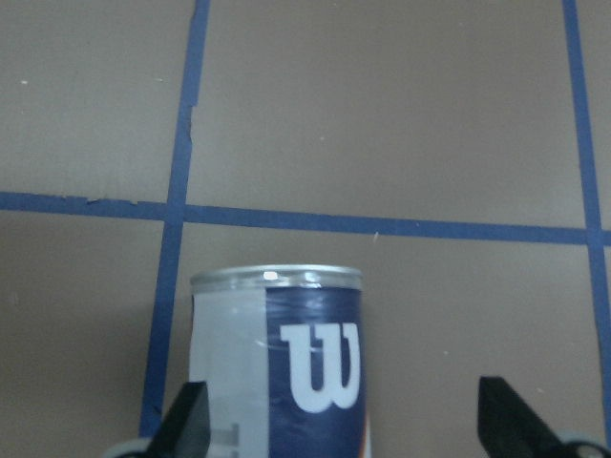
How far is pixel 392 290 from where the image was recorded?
23.8cm

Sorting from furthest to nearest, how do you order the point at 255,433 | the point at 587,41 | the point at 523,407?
the point at 587,41, the point at 255,433, the point at 523,407

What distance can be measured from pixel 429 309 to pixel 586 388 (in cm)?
9.4

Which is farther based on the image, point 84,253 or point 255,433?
point 84,253

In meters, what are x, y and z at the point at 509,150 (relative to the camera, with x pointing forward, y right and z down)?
(0.263, 0.120, -0.048)

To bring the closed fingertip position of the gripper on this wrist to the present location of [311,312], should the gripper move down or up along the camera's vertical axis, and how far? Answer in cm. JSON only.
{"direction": "up", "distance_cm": 2.8}

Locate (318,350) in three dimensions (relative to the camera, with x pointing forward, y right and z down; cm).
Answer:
(15.7, 0.4, 4.3)

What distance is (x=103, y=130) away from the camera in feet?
0.802

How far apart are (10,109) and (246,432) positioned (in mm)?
217

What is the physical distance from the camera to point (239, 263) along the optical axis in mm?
234

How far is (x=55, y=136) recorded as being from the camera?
0.792ft

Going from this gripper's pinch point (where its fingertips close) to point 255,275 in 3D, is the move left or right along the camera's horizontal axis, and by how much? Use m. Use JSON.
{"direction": "left", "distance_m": 0.031}

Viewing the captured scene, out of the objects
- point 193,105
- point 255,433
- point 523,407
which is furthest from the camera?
point 193,105

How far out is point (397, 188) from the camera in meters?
0.252

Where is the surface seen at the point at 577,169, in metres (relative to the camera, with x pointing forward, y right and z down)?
(0.264, 0.161, -0.037)

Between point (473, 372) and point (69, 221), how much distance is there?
0.741ft

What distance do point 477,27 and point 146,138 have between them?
8.47 inches

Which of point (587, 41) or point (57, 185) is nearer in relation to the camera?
point (57, 185)

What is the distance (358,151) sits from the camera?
25.5 cm

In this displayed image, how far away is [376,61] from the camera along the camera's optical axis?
269mm

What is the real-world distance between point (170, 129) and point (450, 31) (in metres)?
0.183

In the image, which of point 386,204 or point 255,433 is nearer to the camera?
point 255,433

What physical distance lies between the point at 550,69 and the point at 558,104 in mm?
24

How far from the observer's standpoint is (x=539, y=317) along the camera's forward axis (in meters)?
0.242

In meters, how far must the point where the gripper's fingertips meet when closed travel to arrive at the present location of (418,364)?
0.085

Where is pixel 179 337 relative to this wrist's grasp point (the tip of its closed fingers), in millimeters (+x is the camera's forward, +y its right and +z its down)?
(63, -77, -4)

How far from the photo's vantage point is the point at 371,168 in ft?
0.831
